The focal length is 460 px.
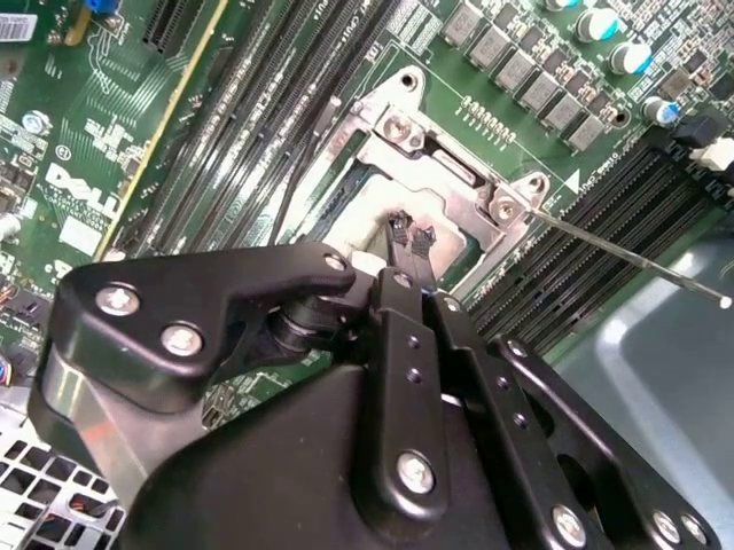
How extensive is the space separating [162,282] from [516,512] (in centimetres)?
7.0

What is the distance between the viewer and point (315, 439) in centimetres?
7.0

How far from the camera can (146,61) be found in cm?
14.1

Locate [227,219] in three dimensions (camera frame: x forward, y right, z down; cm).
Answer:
(16.3, -4.9, -1.9)

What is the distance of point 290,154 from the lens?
15.2 cm

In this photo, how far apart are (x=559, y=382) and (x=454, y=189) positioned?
69 mm

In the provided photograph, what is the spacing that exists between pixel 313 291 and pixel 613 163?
4.46 inches

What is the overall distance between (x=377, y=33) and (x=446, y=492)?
0.12 meters

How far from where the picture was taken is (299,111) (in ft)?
0.48

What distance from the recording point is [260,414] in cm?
7.0

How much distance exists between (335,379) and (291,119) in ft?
0.31

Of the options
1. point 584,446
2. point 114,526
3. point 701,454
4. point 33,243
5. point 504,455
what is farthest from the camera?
point 114,526

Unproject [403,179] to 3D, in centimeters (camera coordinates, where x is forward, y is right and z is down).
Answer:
(14.9, 1.2, -3.0)

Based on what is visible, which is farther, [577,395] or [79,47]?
[79,47]

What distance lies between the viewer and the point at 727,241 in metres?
0.16

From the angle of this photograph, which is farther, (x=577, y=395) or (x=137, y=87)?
(x=137, y=87)

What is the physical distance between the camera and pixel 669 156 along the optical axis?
0.457ft

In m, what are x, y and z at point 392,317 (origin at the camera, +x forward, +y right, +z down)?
(0.101, 0.006, 0.010)

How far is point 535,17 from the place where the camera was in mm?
133

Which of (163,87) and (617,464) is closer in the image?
(617,464)

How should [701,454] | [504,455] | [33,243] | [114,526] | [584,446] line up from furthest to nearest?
[114,526] → [33,243] → [701,454] → [584,446] → [504,455]

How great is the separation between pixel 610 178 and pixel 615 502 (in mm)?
108

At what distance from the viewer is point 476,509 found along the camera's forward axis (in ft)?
0.23
